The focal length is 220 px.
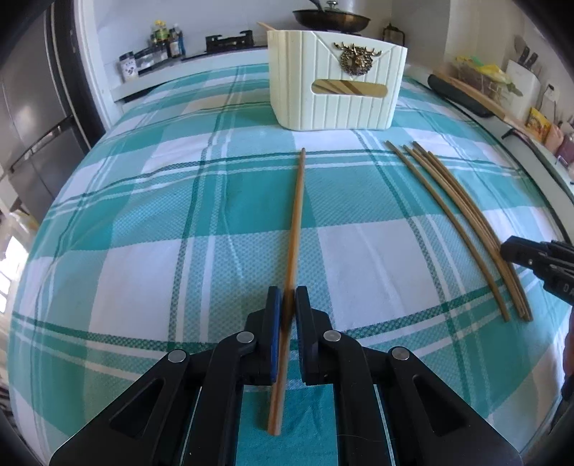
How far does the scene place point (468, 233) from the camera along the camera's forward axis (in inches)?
5.95

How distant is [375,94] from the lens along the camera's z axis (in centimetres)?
20.7

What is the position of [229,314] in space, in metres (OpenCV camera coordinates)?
(-0.032, 0.045, 0.120)

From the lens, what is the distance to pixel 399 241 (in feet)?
0.485

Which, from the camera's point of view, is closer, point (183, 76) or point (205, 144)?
point (205, 144)

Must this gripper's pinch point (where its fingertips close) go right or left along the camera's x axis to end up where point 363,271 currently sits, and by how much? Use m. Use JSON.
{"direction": "right", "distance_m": 0.051}

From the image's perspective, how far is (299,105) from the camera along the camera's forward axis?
215 mm

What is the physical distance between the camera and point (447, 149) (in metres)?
0.239

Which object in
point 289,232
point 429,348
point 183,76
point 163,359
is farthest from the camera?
point 183,76

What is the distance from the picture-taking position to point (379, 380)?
0.061 meters

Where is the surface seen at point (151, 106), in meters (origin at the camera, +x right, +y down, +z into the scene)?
(-0.298, -0.294, 0.365)

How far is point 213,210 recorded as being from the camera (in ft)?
0.550

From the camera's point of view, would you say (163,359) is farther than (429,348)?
No

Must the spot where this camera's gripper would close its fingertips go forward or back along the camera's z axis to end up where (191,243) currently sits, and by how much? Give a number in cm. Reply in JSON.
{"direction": "forward", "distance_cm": 1.8}

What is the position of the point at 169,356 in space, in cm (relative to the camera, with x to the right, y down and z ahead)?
(-4.0, 4.2, 6.2)

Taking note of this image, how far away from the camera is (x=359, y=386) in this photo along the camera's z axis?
5.1 cm

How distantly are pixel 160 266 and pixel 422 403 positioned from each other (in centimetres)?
16.2

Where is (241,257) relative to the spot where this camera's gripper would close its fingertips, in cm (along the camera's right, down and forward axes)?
(-2.8, -2.1, 1.2)

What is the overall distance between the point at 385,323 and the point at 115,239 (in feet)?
0.707

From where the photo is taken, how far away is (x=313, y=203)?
0.560ft

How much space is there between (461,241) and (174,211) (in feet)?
0.808

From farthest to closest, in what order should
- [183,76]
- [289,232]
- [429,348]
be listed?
[183,76]
[289,232]
[429,348]

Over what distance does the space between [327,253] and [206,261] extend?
0.263 ft

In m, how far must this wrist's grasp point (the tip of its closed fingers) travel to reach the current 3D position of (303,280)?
0.015

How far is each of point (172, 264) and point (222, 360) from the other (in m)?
0.098

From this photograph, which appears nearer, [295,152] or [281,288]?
[281,288]

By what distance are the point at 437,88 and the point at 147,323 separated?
2.524 feet
